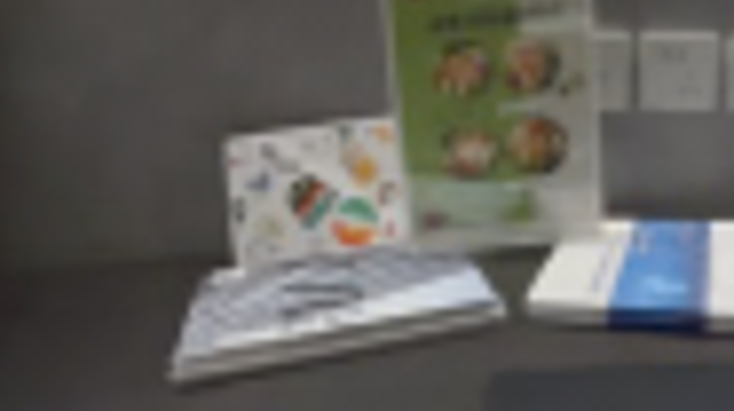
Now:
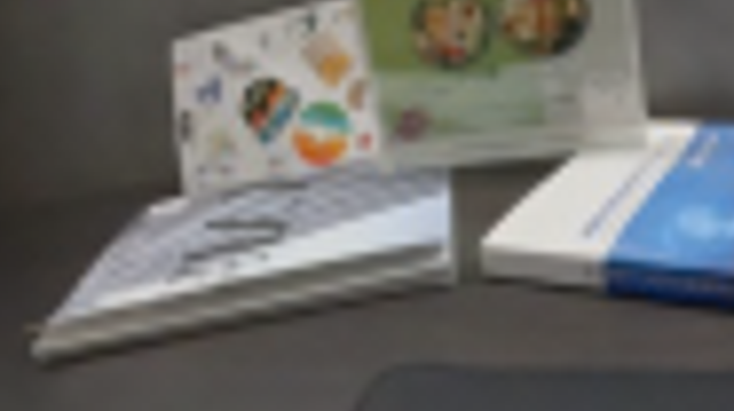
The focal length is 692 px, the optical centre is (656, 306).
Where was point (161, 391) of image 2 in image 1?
[317, 397]
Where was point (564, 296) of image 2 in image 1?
[579, 331]
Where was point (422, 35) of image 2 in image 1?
[448, 155]
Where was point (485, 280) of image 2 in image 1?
[528, 323]
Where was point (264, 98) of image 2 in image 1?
[307, 192]
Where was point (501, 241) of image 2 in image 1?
[539, 297]
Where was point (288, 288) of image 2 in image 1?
[384, 331]
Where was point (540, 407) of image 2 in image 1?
[595, 384]
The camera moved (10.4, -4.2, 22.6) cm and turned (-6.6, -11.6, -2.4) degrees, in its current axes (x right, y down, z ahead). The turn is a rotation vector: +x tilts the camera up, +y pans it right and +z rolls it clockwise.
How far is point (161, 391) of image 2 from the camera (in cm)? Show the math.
Same point in image 1: (317, 397)
Lens distortion: too large to triangulate
Estimated depth ≈ 29.1 cm
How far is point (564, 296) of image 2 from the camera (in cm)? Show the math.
Same point in image 1: (579, 331)
Lens distortion: small
Corrected for the turn = (579, 331) rotated by (6.6, 11.6, 2.4) degrees = (720, 251)
Disparity in x = 720 - 564 = 156 px
Pixels from centre = 720 - 656 = 64 px
Depth = (focal length * move right - pixels from centre * move ahead) / disparity = (692 * 10.4 - 64 * 22.6) / 156 = (7196.8 - 1446.4) / 156 = 5750.4 / 156 = 36.9 cm
